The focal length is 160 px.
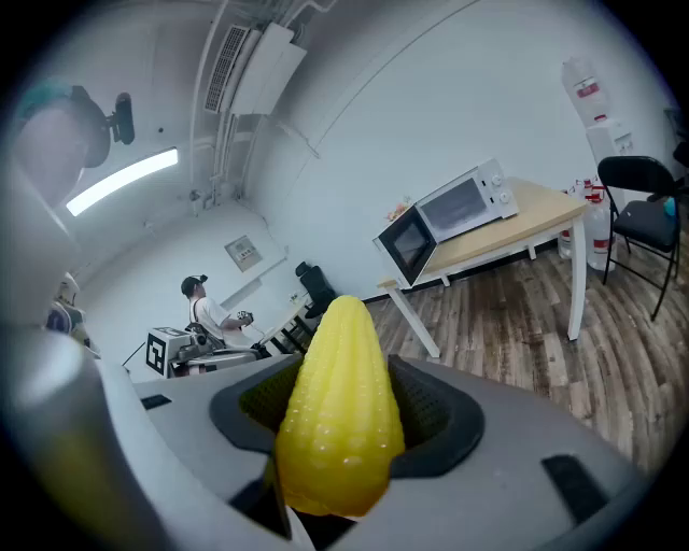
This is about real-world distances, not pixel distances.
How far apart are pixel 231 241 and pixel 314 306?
1813mm

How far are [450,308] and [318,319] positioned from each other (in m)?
2.172

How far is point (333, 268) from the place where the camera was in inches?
99.15

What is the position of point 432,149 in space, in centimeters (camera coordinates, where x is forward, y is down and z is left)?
(107.0, -106.7, -73.2)

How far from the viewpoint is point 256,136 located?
177.9 cm

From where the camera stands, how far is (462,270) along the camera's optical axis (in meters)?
1.512

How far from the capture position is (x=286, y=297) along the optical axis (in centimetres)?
279.4

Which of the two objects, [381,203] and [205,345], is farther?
[381,203]

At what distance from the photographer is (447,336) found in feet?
3.697

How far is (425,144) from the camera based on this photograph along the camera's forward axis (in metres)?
1.076

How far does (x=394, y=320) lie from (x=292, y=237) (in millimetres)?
2052

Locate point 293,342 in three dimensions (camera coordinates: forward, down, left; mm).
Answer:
(2191, 968, 746)

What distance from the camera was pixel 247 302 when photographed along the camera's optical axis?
234.1cm

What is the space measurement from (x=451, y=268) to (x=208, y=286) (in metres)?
2.873

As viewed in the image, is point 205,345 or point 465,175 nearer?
point 205,345

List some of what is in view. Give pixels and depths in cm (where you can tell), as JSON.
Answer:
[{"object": "open microwave", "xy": [458, 205], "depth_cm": 63.2}, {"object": "corn", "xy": [340, 414]}]

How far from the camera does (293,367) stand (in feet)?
0.305

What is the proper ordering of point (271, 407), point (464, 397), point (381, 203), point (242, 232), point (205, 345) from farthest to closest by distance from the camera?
point (242, 232) > point (381, 203) > point (205, 345) > point (271, 407) > point (464, 397)
